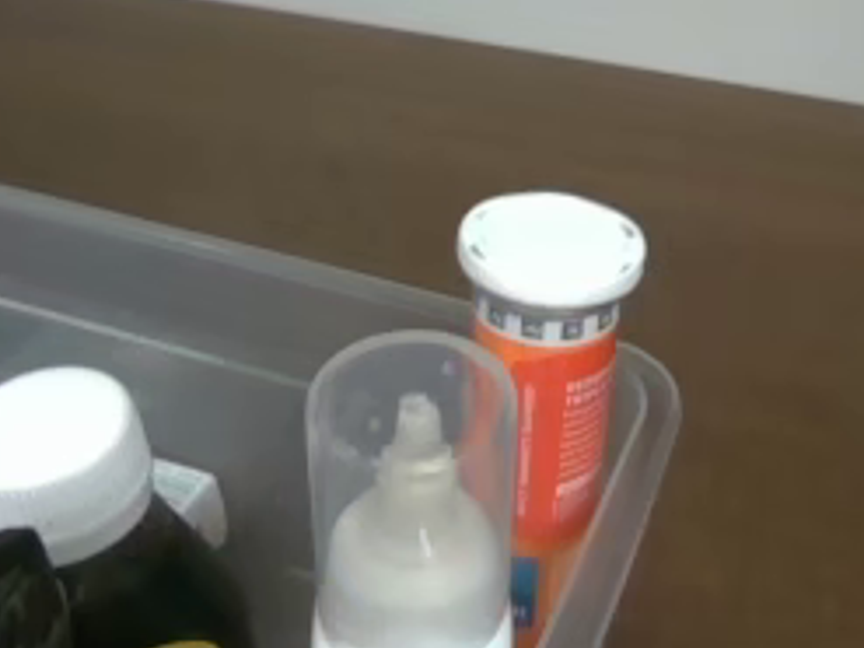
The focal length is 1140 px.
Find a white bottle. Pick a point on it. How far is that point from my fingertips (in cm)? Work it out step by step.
Where the fingertips would meet: at (603, 591), depth ≈ 9.5 cm
White bottle: at (411, 611), depth ≈ 16.7 cm
Forward = object depth - fingertip depth = 16.7 - 9.5 = 7.2 cm
Right of the fingertips ≈ -2.8 cm
Down from the fingertips ≈ 2.9 cm
Straight-line distance = √(forward² + right² + down²) = √(7.2² + (-2.8)² + 2.9²) = 8.3 cm
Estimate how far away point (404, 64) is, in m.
0.62
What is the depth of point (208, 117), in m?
0.56
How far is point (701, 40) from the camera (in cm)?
62.7
